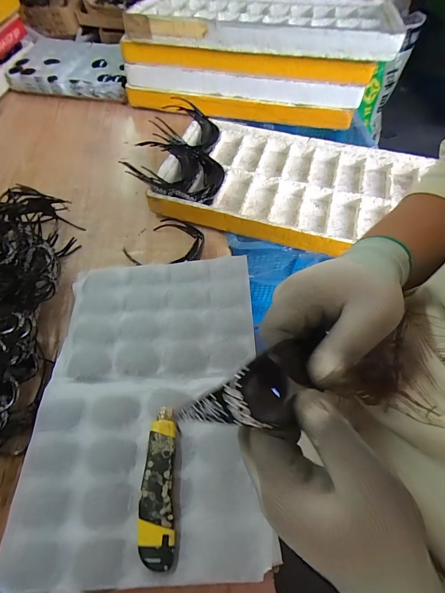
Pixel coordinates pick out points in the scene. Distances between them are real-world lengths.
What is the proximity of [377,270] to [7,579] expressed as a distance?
0.459m

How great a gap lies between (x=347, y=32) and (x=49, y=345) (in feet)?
3.283

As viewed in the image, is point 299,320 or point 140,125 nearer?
point 299,320

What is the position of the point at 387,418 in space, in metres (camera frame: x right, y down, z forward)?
(0.120, 0.089, 0.222)

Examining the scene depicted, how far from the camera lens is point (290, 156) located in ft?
2.855

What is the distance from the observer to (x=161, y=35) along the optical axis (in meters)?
0.808

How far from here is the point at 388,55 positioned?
0.801 meters

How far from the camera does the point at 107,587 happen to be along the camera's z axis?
31.2 cm

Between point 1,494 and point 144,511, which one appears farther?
point 1,494

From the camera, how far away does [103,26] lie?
1.114 meters

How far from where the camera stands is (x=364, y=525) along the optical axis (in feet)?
0.514

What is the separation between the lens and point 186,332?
471 mm

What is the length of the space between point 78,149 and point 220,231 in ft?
1.684

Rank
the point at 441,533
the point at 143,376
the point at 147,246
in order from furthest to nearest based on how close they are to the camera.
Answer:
the point at 147,246
the point at 143,376
the point at 441,533

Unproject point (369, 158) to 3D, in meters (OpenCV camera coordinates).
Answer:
(0.400, -0.375, 0.833)

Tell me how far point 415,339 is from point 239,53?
0.909 metres

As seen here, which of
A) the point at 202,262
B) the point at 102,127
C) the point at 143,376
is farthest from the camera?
the point at 102,127

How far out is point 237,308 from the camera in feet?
1.604

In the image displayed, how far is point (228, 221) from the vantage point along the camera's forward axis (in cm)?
68.6

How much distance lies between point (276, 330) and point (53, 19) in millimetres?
1518

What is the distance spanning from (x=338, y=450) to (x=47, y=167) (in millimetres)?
978

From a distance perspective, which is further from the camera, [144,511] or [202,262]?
[202,262]

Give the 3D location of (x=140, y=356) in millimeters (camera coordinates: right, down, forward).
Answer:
(-121, 88, 451)
